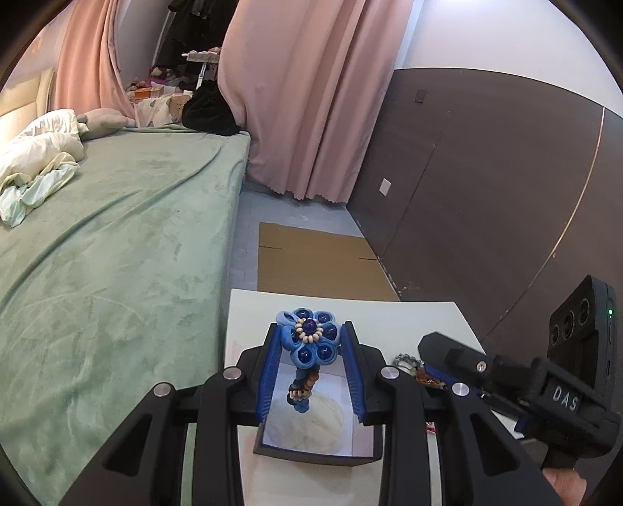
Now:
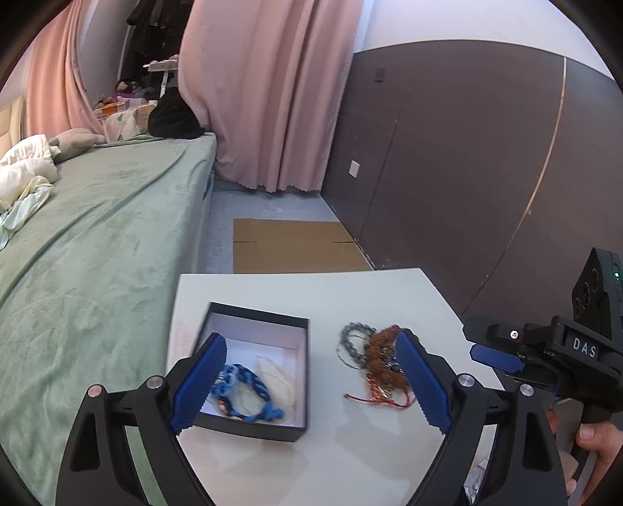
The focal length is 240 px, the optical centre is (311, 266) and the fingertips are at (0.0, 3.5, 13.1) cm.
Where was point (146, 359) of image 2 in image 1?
[196, 380]
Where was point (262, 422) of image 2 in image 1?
[316, 450]
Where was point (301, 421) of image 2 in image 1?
[361, 450]
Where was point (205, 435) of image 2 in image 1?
[258, 462]
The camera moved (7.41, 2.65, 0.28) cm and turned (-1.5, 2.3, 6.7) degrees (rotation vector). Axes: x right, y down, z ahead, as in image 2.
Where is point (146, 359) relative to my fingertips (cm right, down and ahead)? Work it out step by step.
Match in image 1: (196, 380)
Lens distortion: too large to triangulate
Estimated depth ≈ 21.6 cm
Right of the camera ≈ -19.4 cm
Down from the camera ≈ 10.9 cm
From the fingertips = (right, down, depth) - fingertips = (-19.4, 10.9, 21.6) - (0.0, 3.5, 13.1) = (-19.4, 7.4, 8.5) cm
Would the fingertips close on that exact spot? no
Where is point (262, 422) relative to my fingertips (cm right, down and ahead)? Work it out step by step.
Match in image 1: (316, 450)
Lens distortion: too large to triangulate
Estimated depth ≈ 18.7 cm
Right of the camera ≈ -4.6 cm
Down from the camera ≈ 14.6 cm
From the fingertips = (right, down, depth) - fingertips = (-4.6, 14.6, 18.7) - (0.0, 3.5, 13.1) = (-4.6, 11.1, 5.6) cm
Would the fingertips close on that exact spot? no
